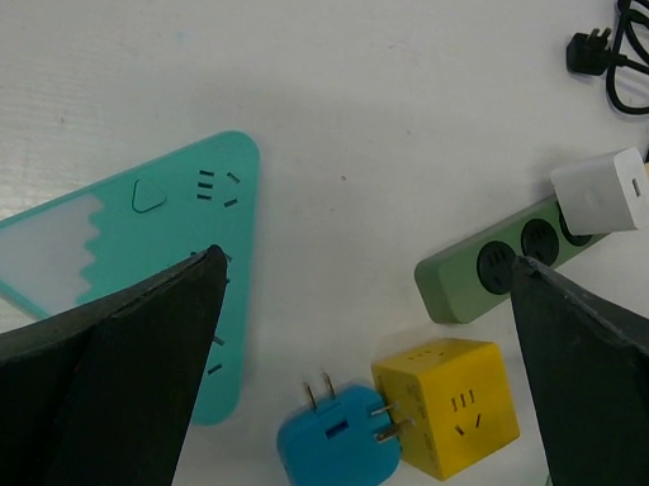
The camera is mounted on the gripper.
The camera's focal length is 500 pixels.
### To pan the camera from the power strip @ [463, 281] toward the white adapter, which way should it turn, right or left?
right

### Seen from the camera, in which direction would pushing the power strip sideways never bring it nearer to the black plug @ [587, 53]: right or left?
left

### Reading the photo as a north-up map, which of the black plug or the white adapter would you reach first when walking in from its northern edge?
the black plug

